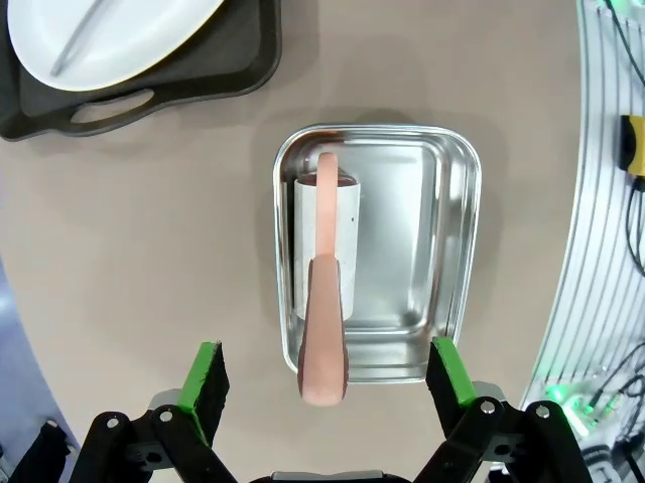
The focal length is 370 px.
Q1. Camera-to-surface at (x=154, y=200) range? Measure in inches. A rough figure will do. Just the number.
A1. 11

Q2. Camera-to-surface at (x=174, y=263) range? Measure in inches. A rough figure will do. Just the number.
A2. 12

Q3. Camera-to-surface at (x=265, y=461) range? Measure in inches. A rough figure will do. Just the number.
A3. 15

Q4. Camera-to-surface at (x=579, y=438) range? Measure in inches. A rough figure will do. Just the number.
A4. 17

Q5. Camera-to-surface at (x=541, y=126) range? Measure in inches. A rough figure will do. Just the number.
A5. 10

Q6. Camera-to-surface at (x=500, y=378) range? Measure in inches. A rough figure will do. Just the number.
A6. 13

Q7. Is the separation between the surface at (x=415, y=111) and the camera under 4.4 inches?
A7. No.

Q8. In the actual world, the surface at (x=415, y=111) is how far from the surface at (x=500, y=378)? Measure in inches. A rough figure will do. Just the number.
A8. 11

